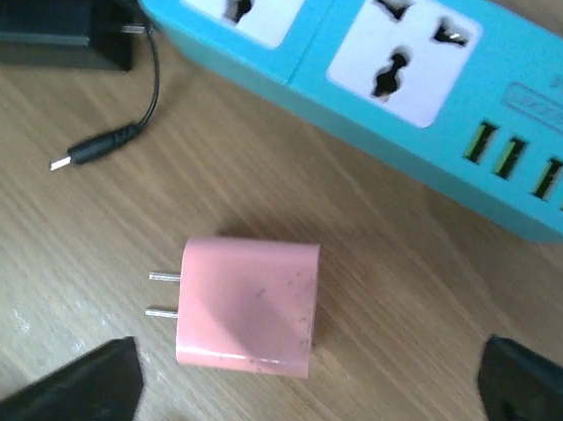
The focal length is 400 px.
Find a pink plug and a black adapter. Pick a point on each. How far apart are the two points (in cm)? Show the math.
Pink plug: at (249, 291), depth: about 11.9 cm
Black adapter: at (64, 25), depth: about 12.3 cm
Offset in the image plane: about 10.2 cm
Depth offset = 12.3 - 11.9 = 0.4 cm
Distance = sqrt(offset in the image plane^2 + depth offset^2) = sqrt(10.2^2 + 0.4^2) = 10.2 cm
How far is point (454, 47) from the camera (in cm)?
11.1
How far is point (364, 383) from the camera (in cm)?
14.5
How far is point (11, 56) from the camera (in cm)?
13.8
